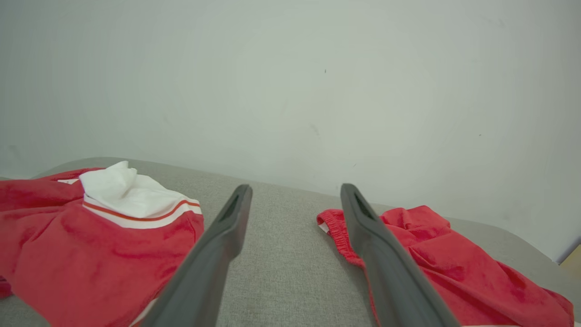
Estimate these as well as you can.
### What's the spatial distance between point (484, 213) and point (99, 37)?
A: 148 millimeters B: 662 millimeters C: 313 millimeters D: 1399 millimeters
D

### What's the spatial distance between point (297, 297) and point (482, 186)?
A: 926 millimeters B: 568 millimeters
A

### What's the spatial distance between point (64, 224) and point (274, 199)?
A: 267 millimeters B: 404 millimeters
A

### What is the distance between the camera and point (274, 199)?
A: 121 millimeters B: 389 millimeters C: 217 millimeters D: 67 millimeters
B

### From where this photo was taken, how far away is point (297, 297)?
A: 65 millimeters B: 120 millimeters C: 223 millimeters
C

